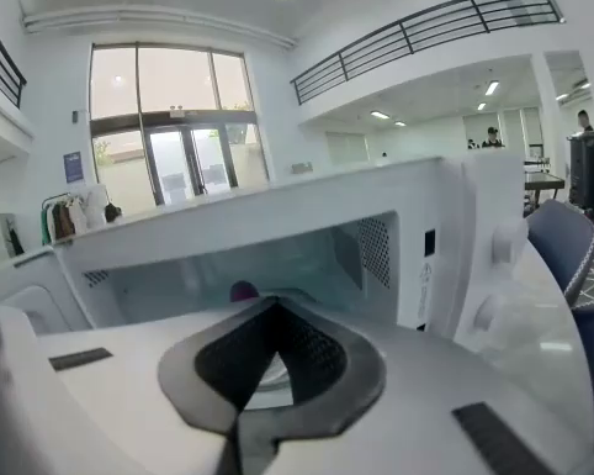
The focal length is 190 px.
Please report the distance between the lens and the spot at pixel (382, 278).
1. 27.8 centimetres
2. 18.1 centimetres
2

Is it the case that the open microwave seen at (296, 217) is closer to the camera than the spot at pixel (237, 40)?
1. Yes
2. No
1

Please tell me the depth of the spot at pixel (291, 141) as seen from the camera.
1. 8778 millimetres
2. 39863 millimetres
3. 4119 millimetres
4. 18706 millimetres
3

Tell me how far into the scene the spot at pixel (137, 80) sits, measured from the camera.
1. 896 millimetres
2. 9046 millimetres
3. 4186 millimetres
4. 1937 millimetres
4

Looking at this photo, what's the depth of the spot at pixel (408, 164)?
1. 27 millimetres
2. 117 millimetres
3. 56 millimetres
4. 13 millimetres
2

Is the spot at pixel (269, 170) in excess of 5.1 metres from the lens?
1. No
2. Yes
1

